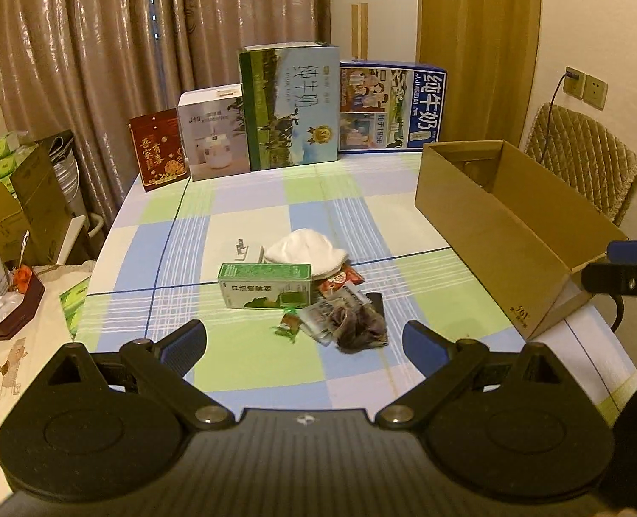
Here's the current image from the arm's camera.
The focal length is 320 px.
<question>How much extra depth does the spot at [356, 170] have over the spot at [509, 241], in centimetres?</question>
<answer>The extra depth of the spot at [356, 170] over the spot at [509, 241] is 32.6 centimetres.</answer>
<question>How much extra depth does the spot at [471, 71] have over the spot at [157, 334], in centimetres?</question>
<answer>The extra depth of the spot at [471, 71] over the spot at [157, 334] is 36.4 centimetres.</answer>
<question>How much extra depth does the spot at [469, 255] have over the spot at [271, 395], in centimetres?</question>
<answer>The extra depth of the spot at [469, 255] over the spot at [271, 395] is 13.1 centimetres.</answer>
